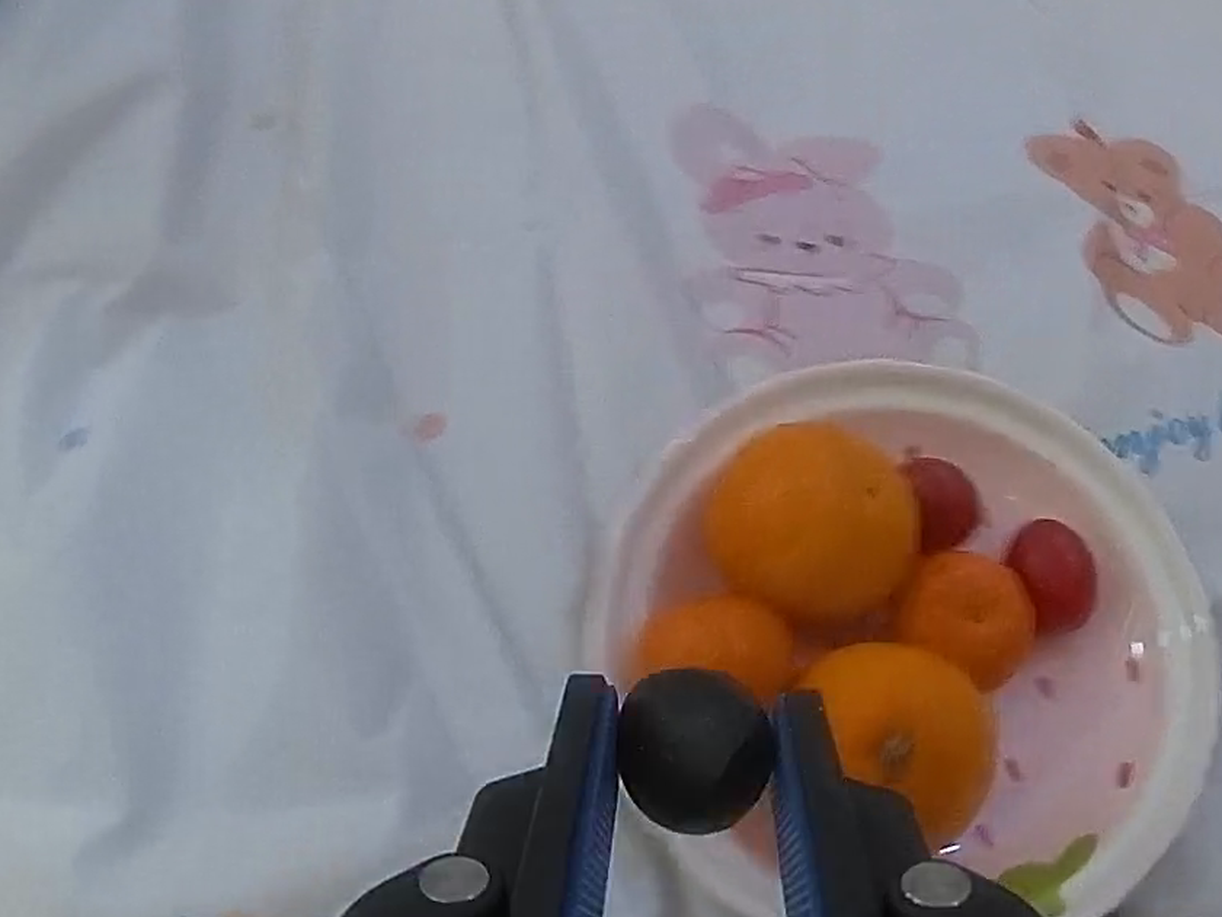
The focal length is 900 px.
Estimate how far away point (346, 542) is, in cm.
25.6
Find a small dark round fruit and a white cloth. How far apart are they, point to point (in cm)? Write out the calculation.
Small dark round fruit: pixel (697, 748), depth ≈ 11.5 cm
White cloth: pixel (333, 364), depth ≈ 29.0 cm
Offset across the image ≈ 14.5 cm
Depth offset = 29.0 - 11.5 = 17.5 cm
Total distance = √(offset across the image² + depth offset²) = √(14.5² + 17.5²) = 22.7 cm
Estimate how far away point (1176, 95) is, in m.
0.427
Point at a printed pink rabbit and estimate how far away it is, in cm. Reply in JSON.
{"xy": [802, 252], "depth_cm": 35.1}
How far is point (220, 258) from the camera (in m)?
0.309
